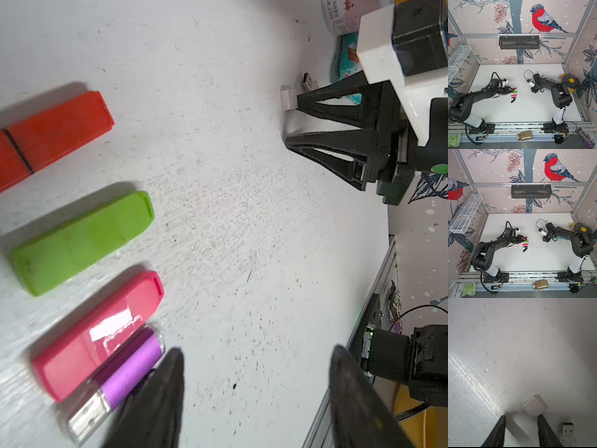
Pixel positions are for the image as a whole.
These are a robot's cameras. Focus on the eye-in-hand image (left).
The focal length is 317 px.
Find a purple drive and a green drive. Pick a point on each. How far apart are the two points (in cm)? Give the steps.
Purple drive: pixel (123, 373), depth ≈ 14.3 cm
Green drive: pixel (82, 242), depth ≈ 12.6 cm
Gap across the image ≈ 5.9 cm
Depth gap = 14.3 - 12.6 = 1.7 cm
Distance = √(gap across the image² + depth gap²) = √(5.9² + 1.7²) = 6.1 cm
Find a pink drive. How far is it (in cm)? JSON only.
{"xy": [99, 334], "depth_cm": 13.3}
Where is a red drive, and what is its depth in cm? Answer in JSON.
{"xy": [28, 146], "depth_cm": 11.0}
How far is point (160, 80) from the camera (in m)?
0.17
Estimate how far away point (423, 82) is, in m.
0.19
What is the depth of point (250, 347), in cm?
24.3
